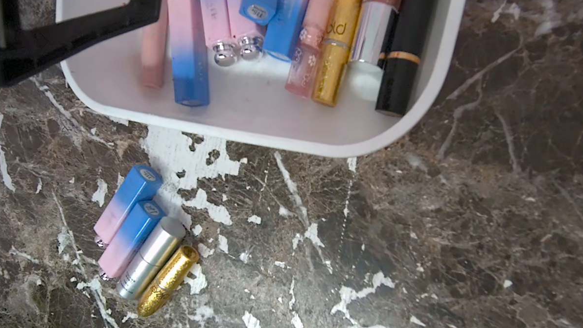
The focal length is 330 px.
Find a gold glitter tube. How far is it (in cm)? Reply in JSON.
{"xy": [170, 277], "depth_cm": 27.0}
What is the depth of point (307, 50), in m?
0.218
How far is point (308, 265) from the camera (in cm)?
24.8
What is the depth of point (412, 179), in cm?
21.9
